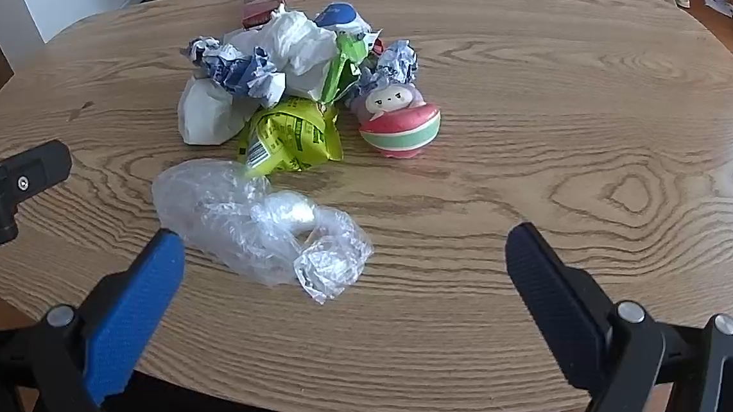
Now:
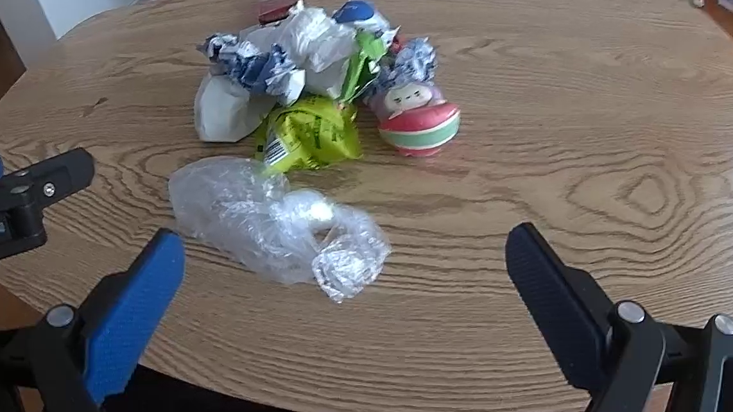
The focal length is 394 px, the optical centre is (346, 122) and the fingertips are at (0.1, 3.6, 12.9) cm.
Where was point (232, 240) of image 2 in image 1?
[215, 243]
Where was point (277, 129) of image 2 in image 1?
[259, 132]
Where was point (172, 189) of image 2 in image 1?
[156, 192]
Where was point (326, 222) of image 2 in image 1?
[308, 223]
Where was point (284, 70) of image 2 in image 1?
[265, 73]
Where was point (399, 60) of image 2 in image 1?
[381, 62]
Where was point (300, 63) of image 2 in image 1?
[281, 66]
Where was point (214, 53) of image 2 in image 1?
[197, 57]
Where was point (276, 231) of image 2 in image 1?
[258, 233]
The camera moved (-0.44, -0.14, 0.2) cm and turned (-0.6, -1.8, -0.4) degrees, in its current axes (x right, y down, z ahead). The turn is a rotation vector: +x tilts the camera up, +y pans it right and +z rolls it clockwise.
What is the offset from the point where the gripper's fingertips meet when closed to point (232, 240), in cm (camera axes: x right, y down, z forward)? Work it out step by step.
In image 1: (215, 243)
Lens distortion: small
Without the rotation = (215, 243) rotated by (0.6, 1.8, 0.4) degrees = (228, 236)
Shift in x = 228 − 232 = -4 px, too small to triangulate
Depth by eye ≈ 23.8 cm
Right of the camera ≈ -7.3 cm
Down from the camera ≈ 7.6 cm
Offset = (right, down, depth) − fingertips = (-7.3, 7.6, 23.8) − (0.1, 3.6, 12.9) = (-7.4, 4.0, 10.9) cm
Between the fingers? no
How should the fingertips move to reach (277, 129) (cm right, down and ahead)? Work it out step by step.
In image 1: (259, 132)
Lens distortion: small
Without the rotation = (259, 132) rotated by (0.6, 1.8, 0.4) degrees = (272, 127)
Shift in x = 272 − 277 = -5 px, too small to triangulate
Depth by eye ≈ 27.1 cm
Right of the camera = (x − centre x) × depth ÷ focal length = (277 − 346) × 27.1 ÷ 394 = -4.7 cm
Down from the camera = (y − centre y) × depth ÷ focal length = (129 − 122) × 27.1 ÷ 394 = 0.5 cm
Offset = (right, down, depth) − fingertips = (-4.7, 0.5, 27.1) − (0.1, 3.6, 12.9) = (-4.8, -3.1, 14.2) cm
Between the fingers? no
